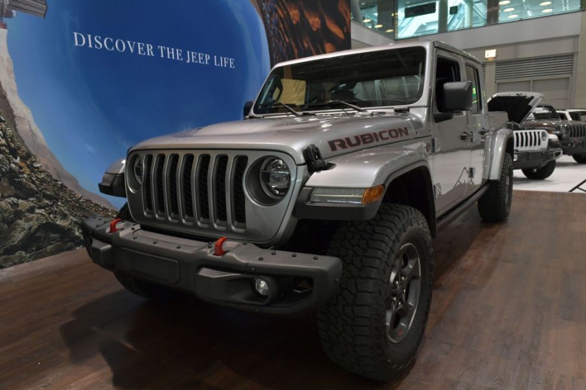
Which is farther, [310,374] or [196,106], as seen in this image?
[196,106]

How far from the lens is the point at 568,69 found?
14203 millimetres

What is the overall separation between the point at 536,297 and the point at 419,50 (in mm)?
1666

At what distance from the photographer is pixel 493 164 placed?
3.77m

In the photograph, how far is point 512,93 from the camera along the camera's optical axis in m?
5.93

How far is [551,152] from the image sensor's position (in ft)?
23.7

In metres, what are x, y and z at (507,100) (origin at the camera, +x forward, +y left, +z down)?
(5.96, -3.05, -1.35)

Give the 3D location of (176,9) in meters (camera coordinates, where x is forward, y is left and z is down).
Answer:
(4.53, 1.26, -2.01)

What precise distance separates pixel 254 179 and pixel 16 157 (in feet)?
9.16

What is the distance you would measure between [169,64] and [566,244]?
4192 mm

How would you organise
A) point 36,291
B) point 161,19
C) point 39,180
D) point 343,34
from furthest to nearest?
1. point 343,34
2. point 161,19
3. point 39,180
4. point 36,291

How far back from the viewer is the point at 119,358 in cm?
204

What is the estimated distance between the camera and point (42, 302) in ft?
9.03

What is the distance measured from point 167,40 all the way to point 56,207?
2065 mm

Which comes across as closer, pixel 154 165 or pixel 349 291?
pixel 349 291

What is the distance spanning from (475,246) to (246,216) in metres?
2.65

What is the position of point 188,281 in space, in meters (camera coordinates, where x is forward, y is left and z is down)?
(1.55, 0.39, 0.32)

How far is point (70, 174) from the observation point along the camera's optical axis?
3.77m

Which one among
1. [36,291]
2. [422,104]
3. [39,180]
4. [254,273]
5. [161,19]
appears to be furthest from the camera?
[161,19]

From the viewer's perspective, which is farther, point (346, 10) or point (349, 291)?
point (346, 10)

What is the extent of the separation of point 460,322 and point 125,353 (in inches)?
69.2

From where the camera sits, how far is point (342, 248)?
1589mm

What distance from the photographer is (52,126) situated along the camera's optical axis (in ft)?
11.9
